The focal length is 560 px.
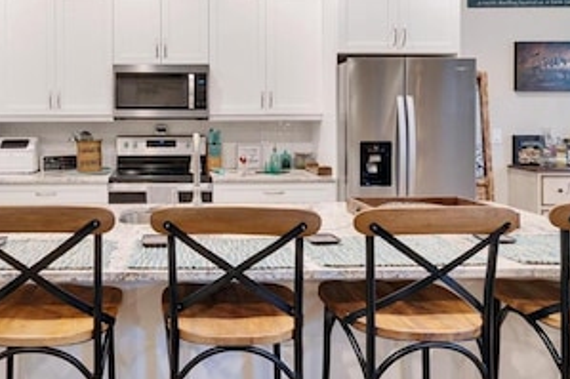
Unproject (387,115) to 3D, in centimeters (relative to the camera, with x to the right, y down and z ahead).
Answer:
(69, -54, 409)

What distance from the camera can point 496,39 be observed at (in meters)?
5.02

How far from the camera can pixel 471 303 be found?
1.78 metres

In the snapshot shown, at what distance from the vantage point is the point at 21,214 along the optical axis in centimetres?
143

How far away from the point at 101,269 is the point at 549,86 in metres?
4.59

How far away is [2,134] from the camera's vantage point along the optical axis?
418 cm

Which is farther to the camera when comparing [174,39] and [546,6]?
[546,6]

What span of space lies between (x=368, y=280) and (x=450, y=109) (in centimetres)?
279

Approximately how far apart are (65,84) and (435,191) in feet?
9.27

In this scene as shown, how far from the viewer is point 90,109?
13.3ft

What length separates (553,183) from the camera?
4.74m

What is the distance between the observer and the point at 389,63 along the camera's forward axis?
404cm

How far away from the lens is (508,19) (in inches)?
198

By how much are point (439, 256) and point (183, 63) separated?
9.18ft

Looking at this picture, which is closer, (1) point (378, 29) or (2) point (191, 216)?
(2) point (191, 216)

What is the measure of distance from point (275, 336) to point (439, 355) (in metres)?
0.82

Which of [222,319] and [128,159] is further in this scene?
[128,159]

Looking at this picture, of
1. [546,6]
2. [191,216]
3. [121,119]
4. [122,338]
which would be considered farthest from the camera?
[546,6]

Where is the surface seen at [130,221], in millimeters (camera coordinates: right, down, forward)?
(-669, 137, 2343)

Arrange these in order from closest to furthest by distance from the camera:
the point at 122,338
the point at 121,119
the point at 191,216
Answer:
the point at 191,216
the point at 122,338
the point at 121,119

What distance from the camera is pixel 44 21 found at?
389cm

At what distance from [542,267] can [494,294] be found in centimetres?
17

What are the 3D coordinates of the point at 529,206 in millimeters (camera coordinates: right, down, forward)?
(1858, 97, 4874)
